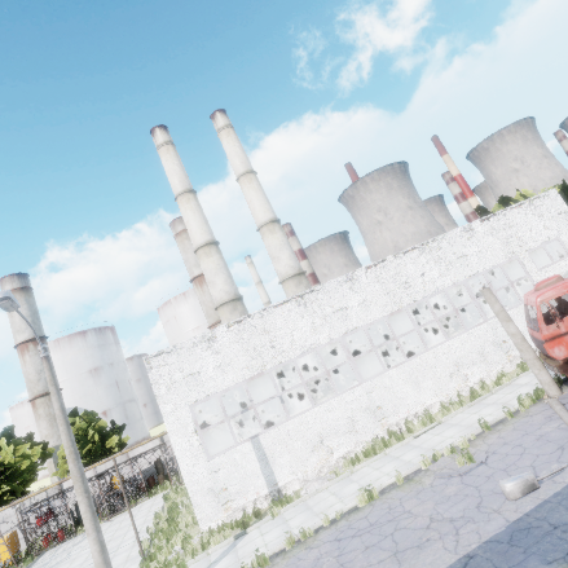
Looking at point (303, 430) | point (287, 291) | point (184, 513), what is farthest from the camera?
point (287, 291)

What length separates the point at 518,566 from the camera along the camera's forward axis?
28.9 feet

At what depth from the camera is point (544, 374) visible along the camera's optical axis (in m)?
16.5

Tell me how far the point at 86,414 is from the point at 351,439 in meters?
30.8

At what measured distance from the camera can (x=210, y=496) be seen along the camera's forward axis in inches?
732

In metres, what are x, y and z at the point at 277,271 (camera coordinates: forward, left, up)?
(42.43, 0.74, 1.45)

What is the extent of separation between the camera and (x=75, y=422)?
133ft

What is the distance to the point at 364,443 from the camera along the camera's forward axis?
19290 millimetres

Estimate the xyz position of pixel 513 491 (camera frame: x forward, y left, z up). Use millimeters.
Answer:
(11038, -5680, -5095)

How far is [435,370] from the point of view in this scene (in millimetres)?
21815

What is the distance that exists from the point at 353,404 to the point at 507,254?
12.7 m

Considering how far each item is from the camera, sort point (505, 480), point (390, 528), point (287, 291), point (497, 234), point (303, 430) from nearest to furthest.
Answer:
point (505, 480), point (390, 528), point (303, 430), point (497, 234), point (287, 291)

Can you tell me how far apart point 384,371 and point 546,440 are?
28.0ft

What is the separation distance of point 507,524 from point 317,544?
5.76 metres

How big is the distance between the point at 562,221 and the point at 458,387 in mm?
12790

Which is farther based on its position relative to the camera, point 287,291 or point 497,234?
point 287,291

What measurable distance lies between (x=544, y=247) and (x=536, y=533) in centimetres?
1990

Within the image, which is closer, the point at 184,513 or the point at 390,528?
the point at 390,528

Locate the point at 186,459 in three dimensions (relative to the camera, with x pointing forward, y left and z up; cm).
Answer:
(1875, 427, -758)

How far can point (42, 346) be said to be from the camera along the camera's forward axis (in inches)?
535

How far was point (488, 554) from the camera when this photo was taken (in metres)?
9.53

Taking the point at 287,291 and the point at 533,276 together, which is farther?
the point at 287,291

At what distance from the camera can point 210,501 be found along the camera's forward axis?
60.8 ft
